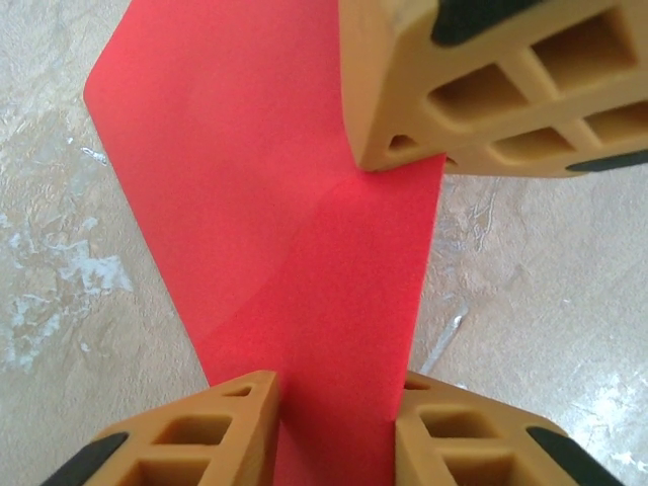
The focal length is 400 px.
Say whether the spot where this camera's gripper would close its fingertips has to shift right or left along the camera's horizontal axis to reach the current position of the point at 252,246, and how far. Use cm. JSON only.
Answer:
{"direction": "left", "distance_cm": 1.8}

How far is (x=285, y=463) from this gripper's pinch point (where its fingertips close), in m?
0.022

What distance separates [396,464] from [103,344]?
0.091 m

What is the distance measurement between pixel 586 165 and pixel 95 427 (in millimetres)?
132

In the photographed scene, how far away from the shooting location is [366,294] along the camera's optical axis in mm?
76

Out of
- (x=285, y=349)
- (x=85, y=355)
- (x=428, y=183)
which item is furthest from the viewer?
(x=85, y=355)

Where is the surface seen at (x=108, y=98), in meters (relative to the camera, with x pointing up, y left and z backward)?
(0.050, 0.075, -0.139)

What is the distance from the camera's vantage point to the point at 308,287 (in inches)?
3.43

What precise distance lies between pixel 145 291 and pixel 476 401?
0.097 meters

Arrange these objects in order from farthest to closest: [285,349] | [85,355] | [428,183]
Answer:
[85,355]
[285,349]
[428,183]

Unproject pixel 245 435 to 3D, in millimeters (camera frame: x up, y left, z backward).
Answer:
(-32, 12, -64)

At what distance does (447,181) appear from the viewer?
5.00 inches

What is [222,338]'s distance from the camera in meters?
0.107

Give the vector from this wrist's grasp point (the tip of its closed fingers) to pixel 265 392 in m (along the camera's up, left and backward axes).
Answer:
(0.004, 0.012, 0.015)

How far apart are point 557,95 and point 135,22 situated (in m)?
0.145

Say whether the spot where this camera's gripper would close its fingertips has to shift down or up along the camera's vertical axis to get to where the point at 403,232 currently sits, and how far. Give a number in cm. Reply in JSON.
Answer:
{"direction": "up", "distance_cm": 3.6}

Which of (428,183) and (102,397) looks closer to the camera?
(428,183)

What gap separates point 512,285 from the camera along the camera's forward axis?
0.115 metres

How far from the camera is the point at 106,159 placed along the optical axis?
0.137m

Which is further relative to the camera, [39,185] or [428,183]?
[39,185]

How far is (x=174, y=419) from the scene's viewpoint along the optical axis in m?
0.070

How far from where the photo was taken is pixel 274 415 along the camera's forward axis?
0.285ft

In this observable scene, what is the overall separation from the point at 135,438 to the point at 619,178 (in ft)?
0.486

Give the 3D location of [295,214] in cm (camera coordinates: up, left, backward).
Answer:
(0.6, 0.6, -9.1)

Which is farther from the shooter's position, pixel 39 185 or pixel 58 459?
pixel 39 185

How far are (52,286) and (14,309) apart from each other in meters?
0.013

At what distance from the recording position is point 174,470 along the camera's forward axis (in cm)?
6.0
